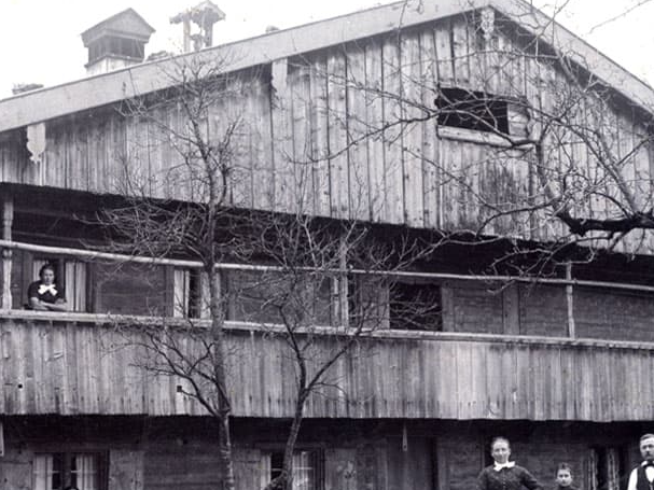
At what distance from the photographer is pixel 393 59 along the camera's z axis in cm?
2332

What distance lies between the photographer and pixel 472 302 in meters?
25.0

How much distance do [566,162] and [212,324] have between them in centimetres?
1017

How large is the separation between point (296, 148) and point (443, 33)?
3915 mm

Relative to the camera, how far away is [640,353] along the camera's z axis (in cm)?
2466

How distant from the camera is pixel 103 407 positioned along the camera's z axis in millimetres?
19186

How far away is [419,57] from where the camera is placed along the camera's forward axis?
2347cm

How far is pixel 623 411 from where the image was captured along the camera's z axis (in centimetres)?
2431

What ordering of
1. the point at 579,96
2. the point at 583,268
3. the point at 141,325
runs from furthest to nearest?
the point at 583,268 > the point at 141,325 > the point at 579,96

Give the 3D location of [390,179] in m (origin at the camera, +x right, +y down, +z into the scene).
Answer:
(1.00, -1.03, 22.69)

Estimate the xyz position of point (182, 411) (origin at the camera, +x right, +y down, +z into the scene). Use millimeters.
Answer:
(-2026, 2346, 19989)

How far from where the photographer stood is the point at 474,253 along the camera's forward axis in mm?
25144

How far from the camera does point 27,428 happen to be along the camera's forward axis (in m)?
19.8

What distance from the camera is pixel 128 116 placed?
20.0 m

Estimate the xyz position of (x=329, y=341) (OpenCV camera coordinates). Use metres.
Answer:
(0.03, 1.43, 21.16)

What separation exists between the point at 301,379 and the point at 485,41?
348 inches

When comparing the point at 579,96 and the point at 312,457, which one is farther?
the point at 312,457

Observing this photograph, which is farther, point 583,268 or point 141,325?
point 583,268

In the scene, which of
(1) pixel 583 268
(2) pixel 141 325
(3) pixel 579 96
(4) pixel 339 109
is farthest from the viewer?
(1) pixel 583 268

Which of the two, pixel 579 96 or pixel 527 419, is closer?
pixel 579 96

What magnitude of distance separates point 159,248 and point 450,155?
21.2 ft

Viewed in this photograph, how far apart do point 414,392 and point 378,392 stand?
0.64 m

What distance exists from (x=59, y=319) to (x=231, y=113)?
4284mm
